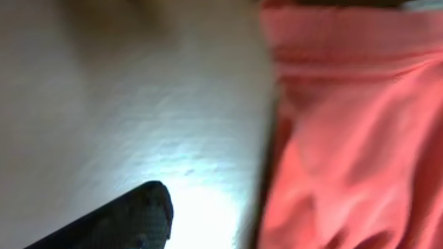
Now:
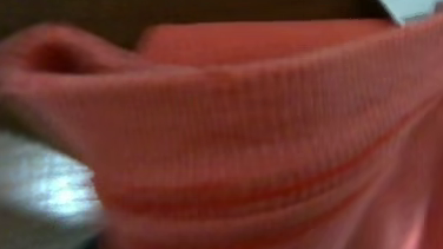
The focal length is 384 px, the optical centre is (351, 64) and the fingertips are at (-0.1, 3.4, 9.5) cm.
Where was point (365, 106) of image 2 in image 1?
[397, 42]
